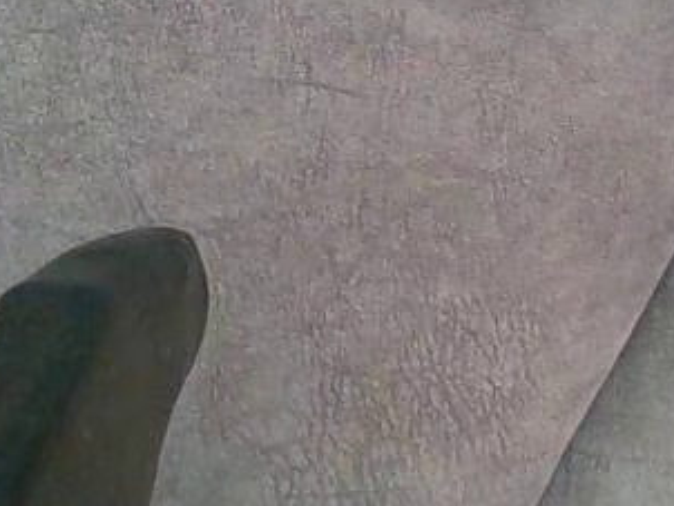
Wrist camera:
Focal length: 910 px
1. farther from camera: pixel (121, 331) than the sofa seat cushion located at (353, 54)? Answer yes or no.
no
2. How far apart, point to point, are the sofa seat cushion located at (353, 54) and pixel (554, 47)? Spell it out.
five centimetres
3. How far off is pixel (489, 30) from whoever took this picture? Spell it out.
twenty-two centimetres
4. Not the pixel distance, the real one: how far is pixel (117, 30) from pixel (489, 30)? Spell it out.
nine centimetres
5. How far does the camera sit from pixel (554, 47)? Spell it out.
twenty-three centimetres
